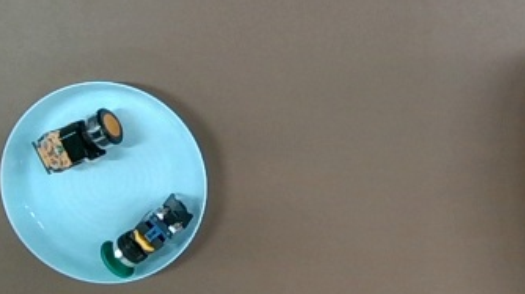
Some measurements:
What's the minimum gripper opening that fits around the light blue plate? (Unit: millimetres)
186
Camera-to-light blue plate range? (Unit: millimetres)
564
